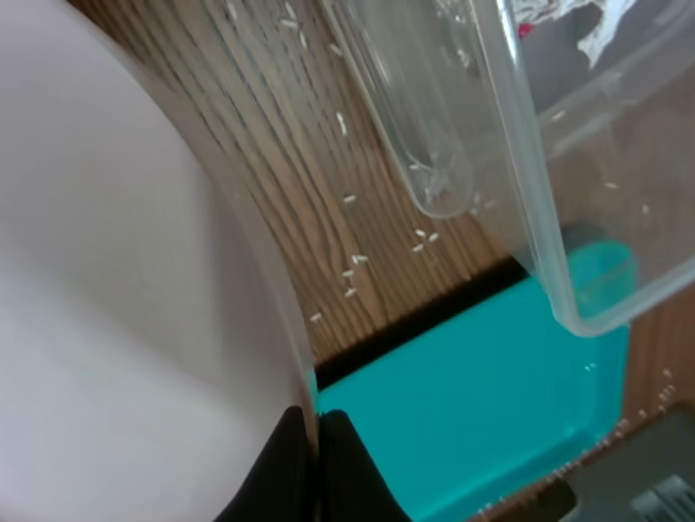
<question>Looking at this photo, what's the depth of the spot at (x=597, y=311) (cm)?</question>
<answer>I'd estimate 16.8 centimeters.</answer>
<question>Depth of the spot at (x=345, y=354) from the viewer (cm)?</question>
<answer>29.2 centimeters or so.</answer>
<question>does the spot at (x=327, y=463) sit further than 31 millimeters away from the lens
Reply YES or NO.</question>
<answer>YES.</answer>
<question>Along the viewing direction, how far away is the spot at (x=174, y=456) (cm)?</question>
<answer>It's about 12.3 centimeters away.</answer>
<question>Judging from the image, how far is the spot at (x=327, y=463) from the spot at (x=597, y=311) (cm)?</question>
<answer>Just about 13.3 centimeters.</answer>
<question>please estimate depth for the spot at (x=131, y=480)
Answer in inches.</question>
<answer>5.0 inches or so.</answer>
